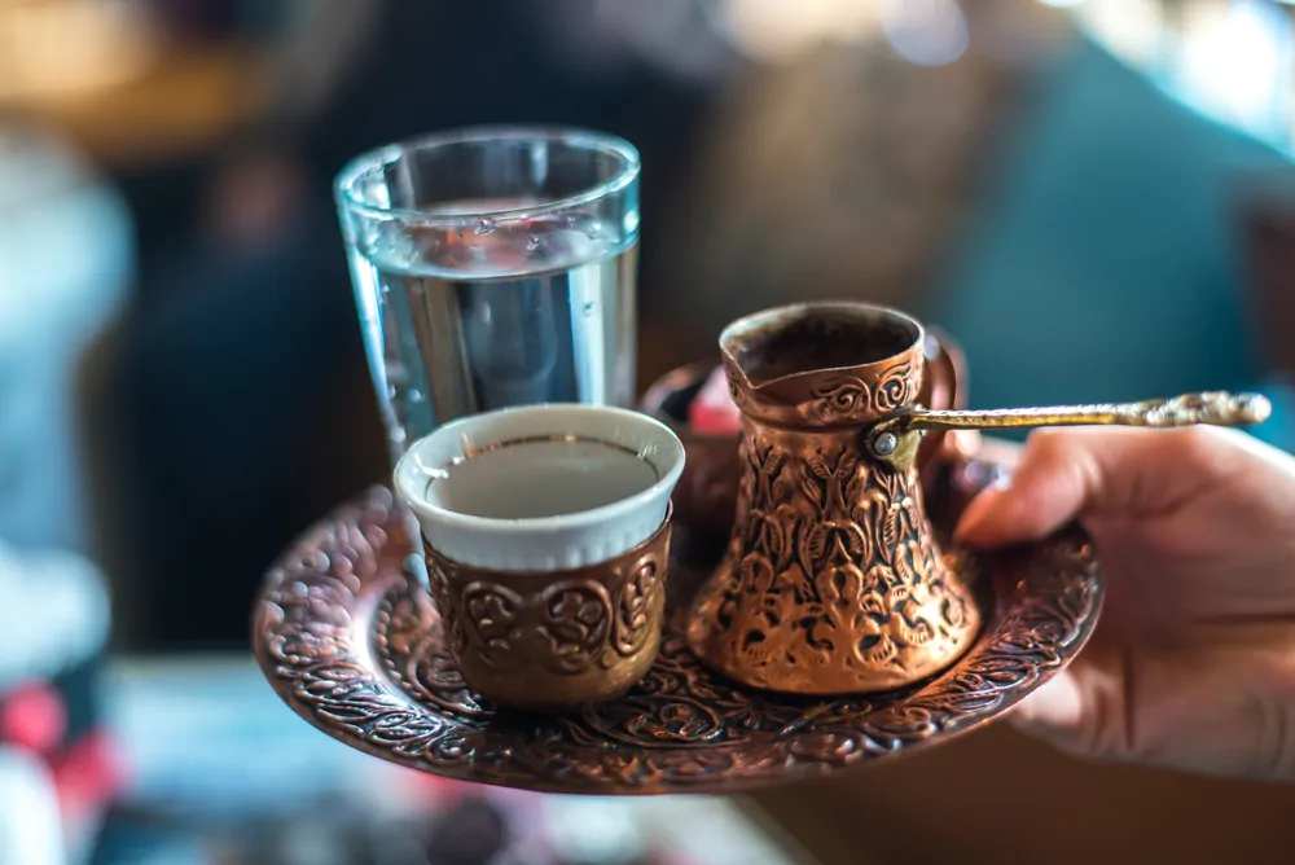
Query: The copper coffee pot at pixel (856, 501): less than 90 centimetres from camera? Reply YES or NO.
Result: YES
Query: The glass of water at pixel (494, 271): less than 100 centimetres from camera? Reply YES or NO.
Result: YES
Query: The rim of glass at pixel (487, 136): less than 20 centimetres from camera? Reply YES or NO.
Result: NO
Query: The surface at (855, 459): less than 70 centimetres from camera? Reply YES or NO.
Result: YES
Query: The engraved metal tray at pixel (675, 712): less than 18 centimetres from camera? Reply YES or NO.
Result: NO
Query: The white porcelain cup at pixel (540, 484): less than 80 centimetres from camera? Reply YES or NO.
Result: YES
